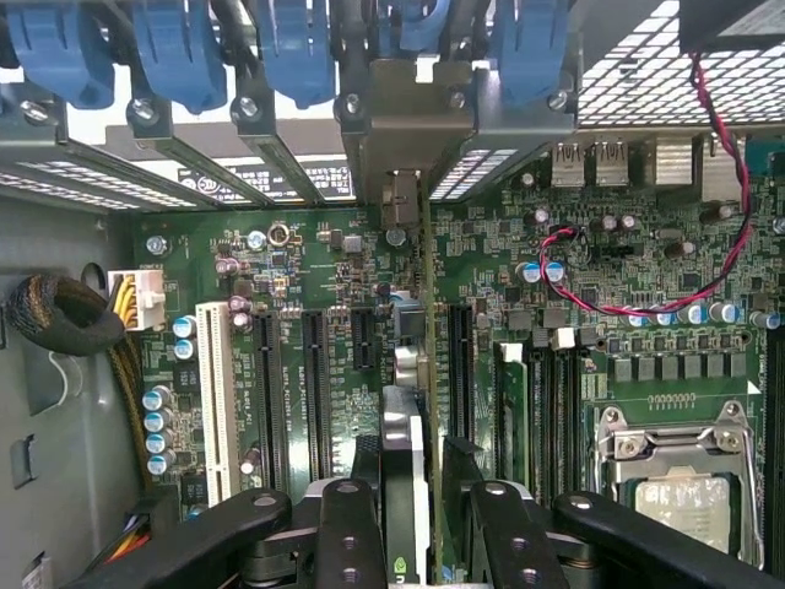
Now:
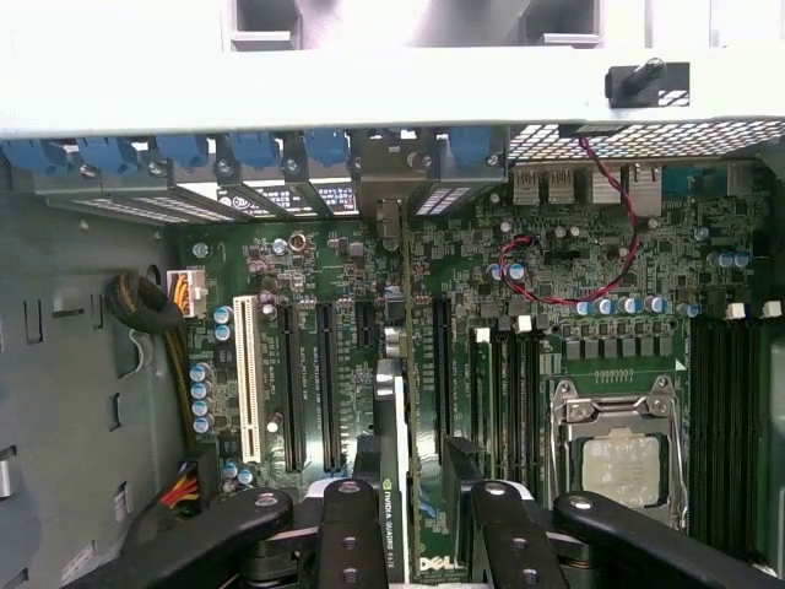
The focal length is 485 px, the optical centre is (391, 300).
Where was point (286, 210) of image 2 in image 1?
[265, 195]
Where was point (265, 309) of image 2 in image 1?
[237, 320]
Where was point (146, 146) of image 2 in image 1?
[20, 76]
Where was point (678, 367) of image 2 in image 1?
[751, 390]
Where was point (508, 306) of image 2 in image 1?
[542, 315]
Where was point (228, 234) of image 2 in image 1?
[192, 225]
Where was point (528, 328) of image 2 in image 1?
[570, 343]
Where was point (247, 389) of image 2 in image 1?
[214, 420]
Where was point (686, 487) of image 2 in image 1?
[761, 539]
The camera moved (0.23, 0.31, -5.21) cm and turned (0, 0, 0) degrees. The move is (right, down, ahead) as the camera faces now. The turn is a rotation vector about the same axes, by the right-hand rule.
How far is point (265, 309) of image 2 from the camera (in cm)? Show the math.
Same point in image 1: (237, 320)
Lens distortion: small
Corrected for the turn = (237, 320) rotated by (0, 0, 0) degrees = (237, 320)
Disparity in x = 237 − 265 = -28 px
Pixels from centre = 237 − 391 = -154 px
Depth = (focal length × move right − pixels from centre × move ahead) / disparity = (485 × 0.23 − (-154) × (-5.21)) / (-28) = (111.55 − 802.34) / (-28) = -690.79 / (-28) = 24.7 cm
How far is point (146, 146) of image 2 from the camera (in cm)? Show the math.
Same point in image 1: (20, 76)
Lens distortion: small
Corrected for the turn = (20, 76) rotated by (0, 0, 0) degrees = (20, 76)
Disparity in x = 20 − 146 = -126 px
Pixels from centre = 20 − 391 = -371 px
Depth = (focal length × move right − pixels from centre × move ahead) / disparity = (485 × 0.23 − (-371) × (-5.21)) / (-126) = (111.55 − 1932.91) / (-126) = -1821.36 / (-126) = 14.5 cm
